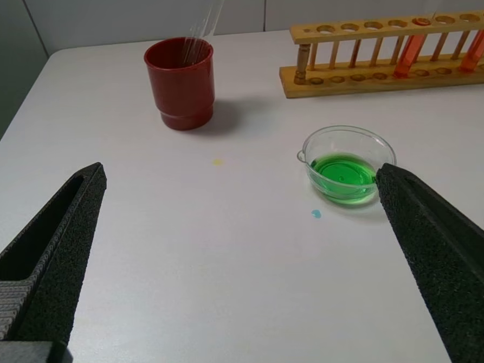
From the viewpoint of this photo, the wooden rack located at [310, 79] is 49.1 centimetres away.
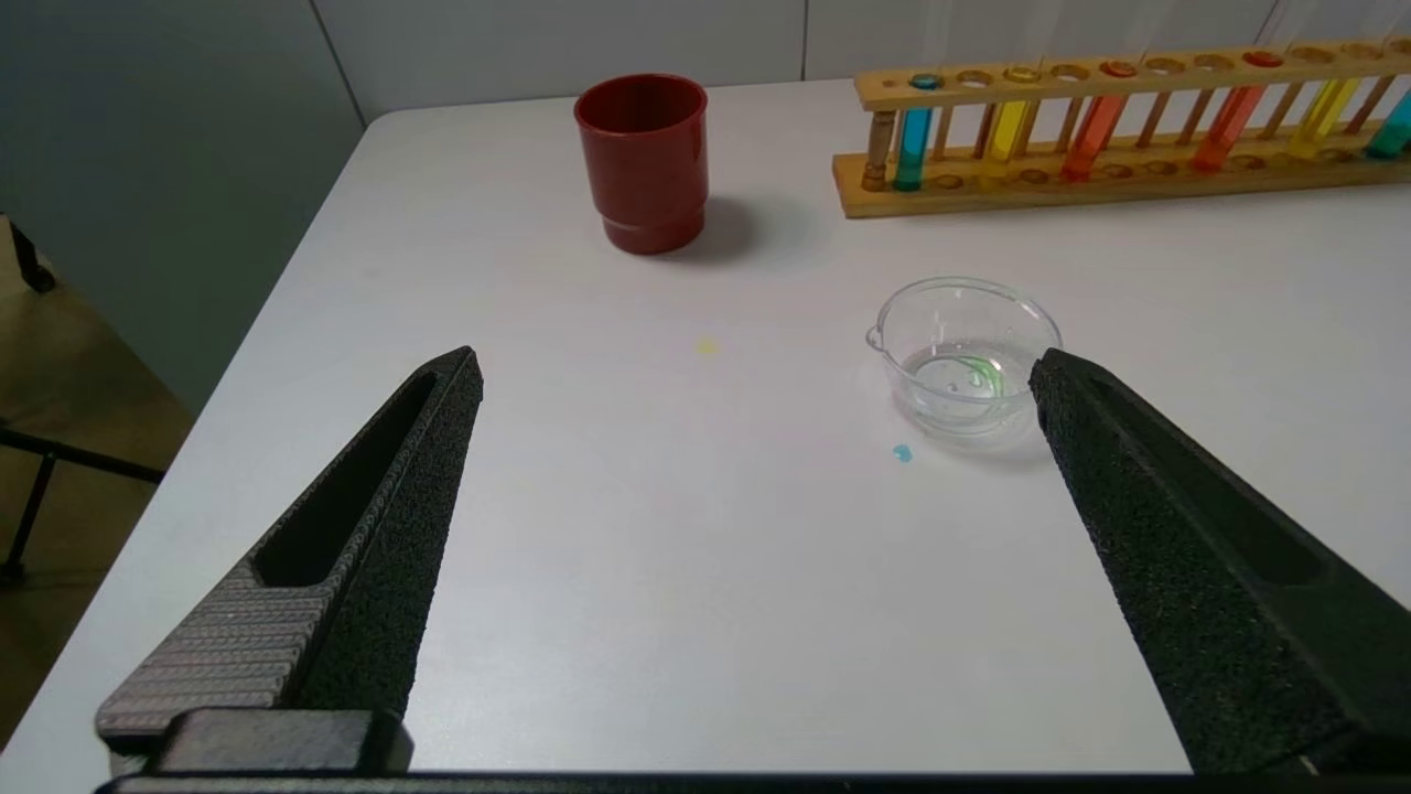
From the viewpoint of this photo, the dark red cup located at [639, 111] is 46.0 centimetres away.
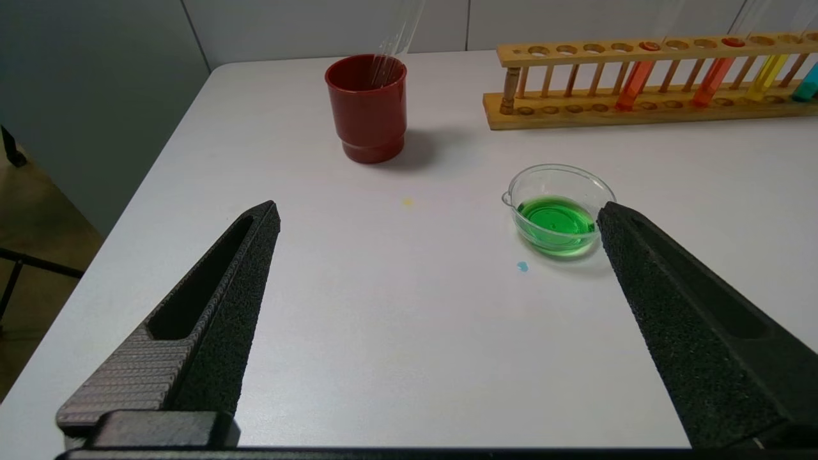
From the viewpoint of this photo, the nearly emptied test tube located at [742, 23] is 61.8 centimetres away.
